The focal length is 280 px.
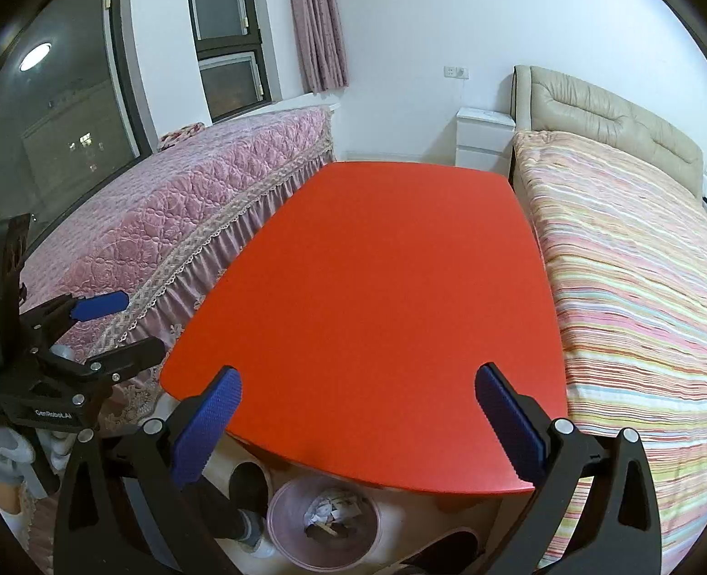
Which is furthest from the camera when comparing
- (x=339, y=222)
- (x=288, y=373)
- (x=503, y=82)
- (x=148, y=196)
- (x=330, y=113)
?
(x=503, y=82)

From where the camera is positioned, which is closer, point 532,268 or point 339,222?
point 532,268

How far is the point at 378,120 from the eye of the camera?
185.6 centimetres

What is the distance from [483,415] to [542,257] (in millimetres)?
487

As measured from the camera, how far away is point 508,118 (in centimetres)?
131.3

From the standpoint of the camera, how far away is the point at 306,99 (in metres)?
1.540

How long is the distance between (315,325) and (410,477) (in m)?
0.217

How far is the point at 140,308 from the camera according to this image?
15.11 inches

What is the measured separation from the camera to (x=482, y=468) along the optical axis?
205mm

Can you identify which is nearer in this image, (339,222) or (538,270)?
(538,270)

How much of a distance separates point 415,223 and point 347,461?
406 mm

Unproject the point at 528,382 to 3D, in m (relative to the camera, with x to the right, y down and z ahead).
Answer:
(0.197, 0.107, 0.260)

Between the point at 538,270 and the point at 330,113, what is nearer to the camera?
the point at 538,270

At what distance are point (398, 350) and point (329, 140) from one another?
756mm

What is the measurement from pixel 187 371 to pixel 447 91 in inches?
80.89

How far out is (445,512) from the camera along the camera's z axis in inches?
19.29

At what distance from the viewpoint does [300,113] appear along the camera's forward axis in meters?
0.688

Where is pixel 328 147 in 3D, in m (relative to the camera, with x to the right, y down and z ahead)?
(-0.081, -0.455, 0.832)

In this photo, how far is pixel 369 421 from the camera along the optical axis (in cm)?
26.0

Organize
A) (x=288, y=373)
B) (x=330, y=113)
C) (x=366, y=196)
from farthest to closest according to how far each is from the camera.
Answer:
(x=330, y=113) > (x=366, y=196) > (x=288, y=373)

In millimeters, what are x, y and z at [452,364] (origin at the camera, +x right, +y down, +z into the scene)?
(111, 87, 293)

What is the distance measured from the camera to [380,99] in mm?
1730

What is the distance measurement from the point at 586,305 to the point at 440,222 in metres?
0.327
